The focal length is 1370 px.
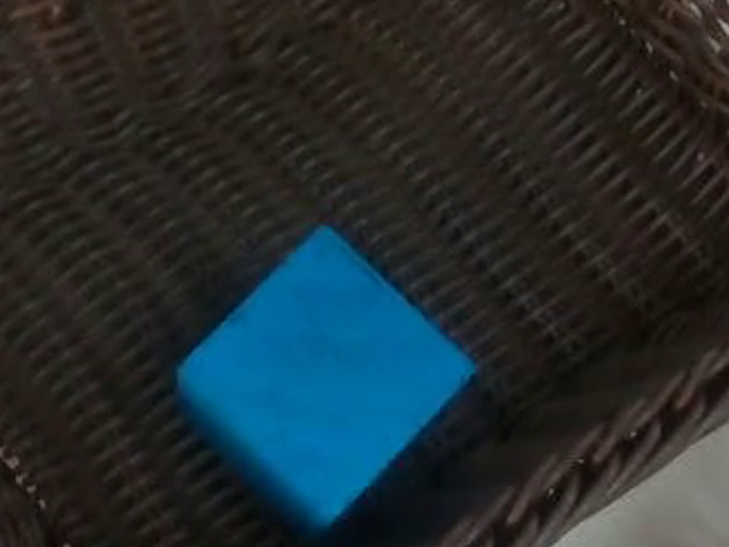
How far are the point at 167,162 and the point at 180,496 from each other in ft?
0.31

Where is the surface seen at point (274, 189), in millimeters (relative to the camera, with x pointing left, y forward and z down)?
(24, 373, -23)

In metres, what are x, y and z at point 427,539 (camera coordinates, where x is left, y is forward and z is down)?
(-0.014, 0.296, 0.058)

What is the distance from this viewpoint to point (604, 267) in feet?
1.23

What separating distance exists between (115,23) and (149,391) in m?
0.09

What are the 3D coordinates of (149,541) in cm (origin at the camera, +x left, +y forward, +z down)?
(5.3, 33.5, 6.6)

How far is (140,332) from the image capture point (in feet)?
1.16

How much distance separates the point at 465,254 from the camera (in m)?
0.37

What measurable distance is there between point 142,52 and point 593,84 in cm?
12.7

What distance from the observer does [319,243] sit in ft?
1.01

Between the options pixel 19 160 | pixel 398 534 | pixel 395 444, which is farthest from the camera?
pixel 19 160

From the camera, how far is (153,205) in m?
0.37

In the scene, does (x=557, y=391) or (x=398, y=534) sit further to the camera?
(x=557, y=391)

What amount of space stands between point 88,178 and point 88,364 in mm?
53

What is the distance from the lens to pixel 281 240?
36.7 centimetres

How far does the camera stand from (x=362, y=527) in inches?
13.04

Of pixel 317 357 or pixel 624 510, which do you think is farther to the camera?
pixel 624 510

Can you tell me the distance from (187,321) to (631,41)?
15.1 cm

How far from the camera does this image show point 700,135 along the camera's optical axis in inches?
15.40

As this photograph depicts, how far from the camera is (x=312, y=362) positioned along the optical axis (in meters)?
0.30

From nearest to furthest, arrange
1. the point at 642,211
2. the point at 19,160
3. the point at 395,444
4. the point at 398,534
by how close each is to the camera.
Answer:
1. the point at 395,444
2. the point at 398,534
3. the point at 19,160
4. the point at 642,211

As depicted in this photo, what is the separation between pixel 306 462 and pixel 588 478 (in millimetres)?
61

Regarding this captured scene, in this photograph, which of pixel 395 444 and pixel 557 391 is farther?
pixel 557 391
